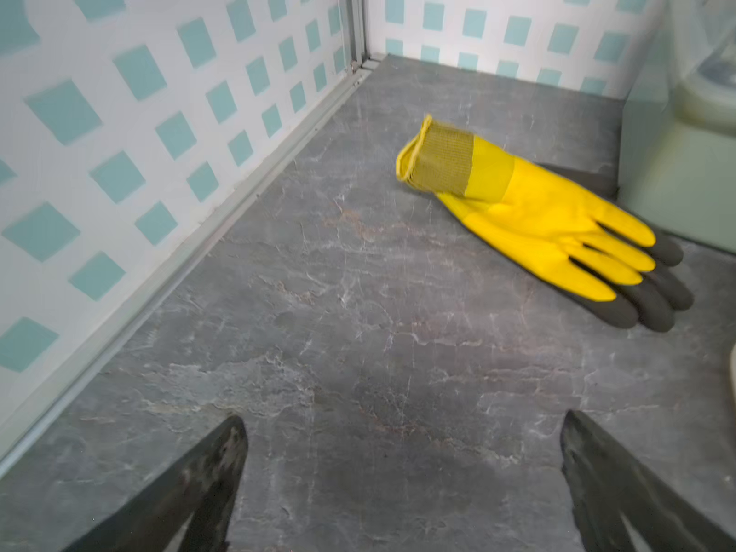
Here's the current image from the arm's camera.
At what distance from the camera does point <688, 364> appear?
Approx. 0.183 m.
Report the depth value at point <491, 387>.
Approx. 0.188 m.
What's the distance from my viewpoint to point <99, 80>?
Approx. 0.239 m.
